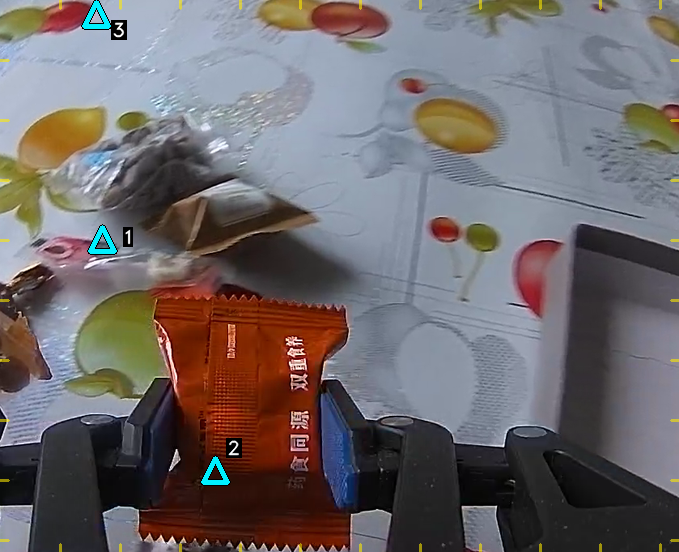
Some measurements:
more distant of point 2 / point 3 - Point 3
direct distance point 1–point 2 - 19.8 cm
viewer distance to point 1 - 29.0 cm
